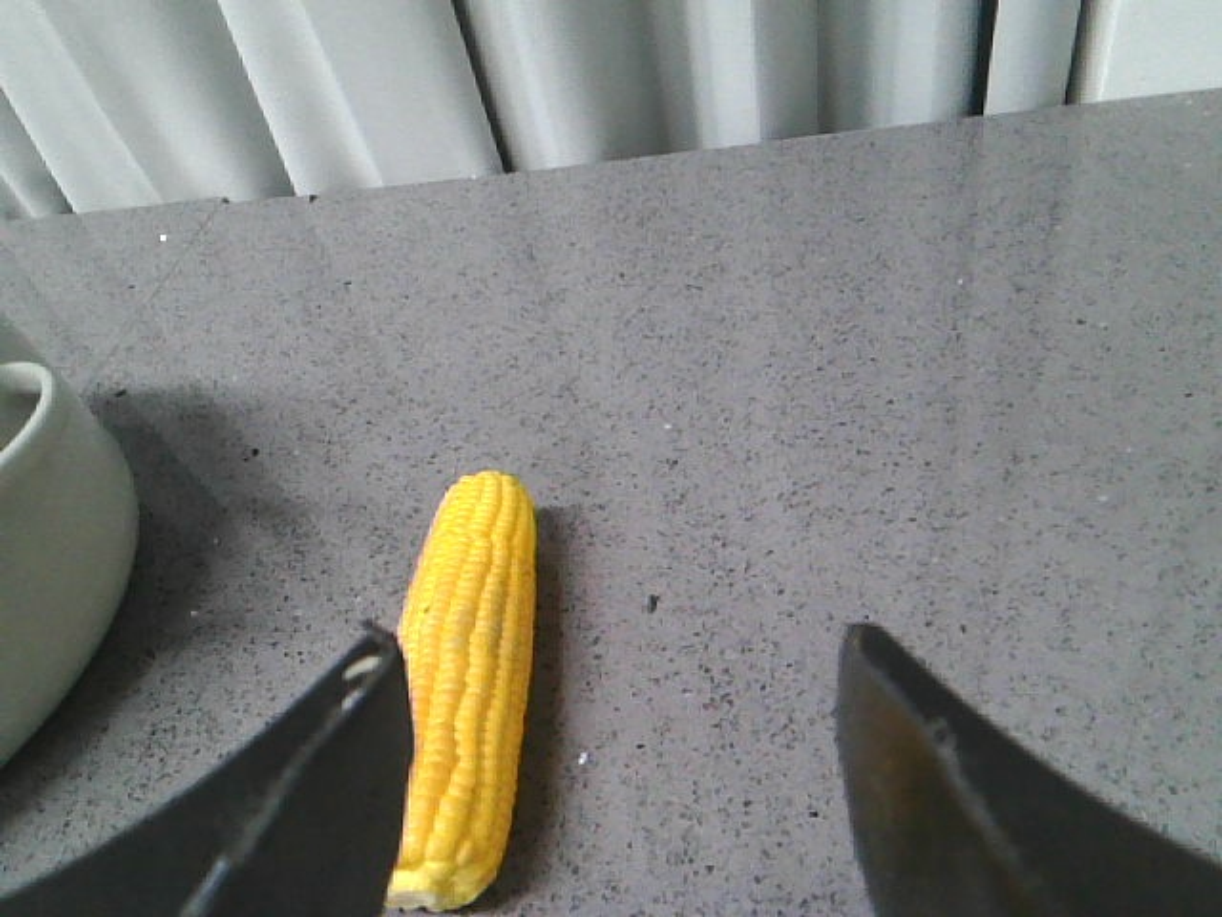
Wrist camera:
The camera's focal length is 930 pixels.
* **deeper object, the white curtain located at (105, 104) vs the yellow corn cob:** The white curtain.
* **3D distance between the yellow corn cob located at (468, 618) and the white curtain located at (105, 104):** 507 mm.
